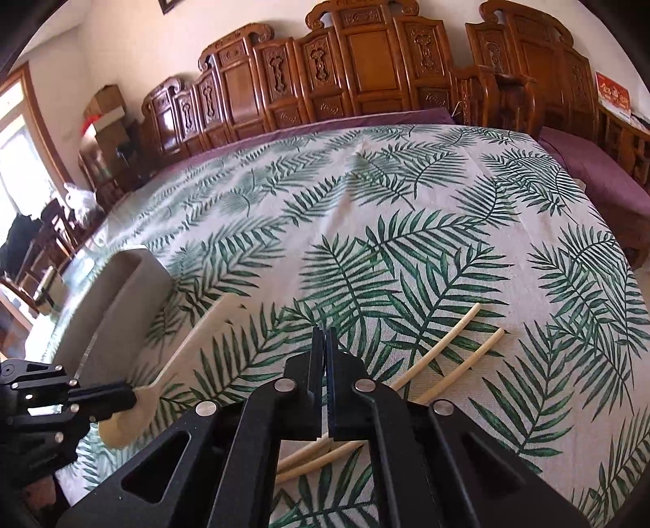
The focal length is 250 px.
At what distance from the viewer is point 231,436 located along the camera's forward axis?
0.202 ft

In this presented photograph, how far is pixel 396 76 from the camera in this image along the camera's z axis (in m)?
0.795

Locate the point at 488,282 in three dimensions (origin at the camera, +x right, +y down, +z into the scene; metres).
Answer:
(0.127, 0.006, 0.163)

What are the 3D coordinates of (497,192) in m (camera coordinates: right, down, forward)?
(0.201, -0.095, 0.227)

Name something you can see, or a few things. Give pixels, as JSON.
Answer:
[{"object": "window", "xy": [18, 163]}]

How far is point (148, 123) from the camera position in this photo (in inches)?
51.37

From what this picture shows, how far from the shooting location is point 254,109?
108.4 centimetres

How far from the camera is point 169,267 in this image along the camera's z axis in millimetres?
289

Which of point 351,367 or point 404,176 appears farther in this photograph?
point 404,176

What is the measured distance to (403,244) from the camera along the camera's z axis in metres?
0.211

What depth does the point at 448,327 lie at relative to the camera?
0.150 metres

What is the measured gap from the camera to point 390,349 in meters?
0.153

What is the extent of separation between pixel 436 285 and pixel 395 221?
85 mm

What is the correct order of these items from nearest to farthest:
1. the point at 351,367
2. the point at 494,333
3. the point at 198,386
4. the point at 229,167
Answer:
1. the point at 351,367
2. the point at 494,333
3. the point at 198,386
4. the point at 229,167

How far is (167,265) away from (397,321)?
0.298m

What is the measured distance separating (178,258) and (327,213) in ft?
0.683

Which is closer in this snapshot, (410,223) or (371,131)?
(410,223)

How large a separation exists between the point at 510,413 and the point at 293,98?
1.324 m
